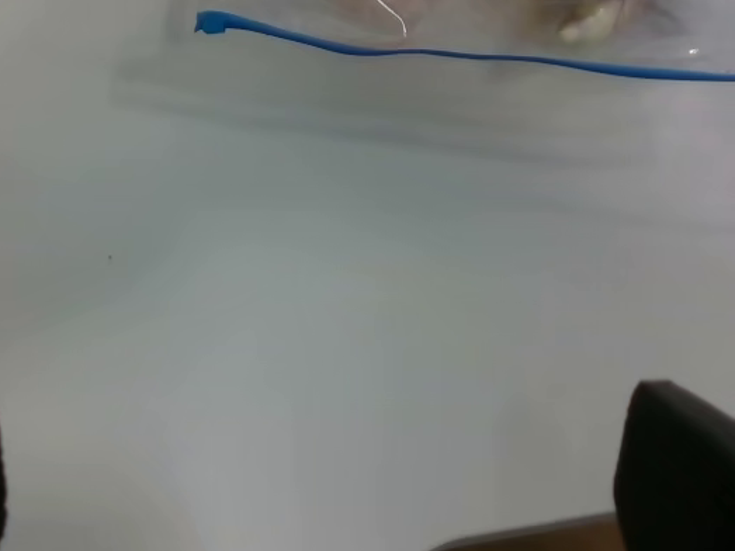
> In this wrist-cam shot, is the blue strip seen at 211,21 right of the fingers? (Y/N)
N.
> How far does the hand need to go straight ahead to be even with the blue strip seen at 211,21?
439 millimetres in the pointing direction.
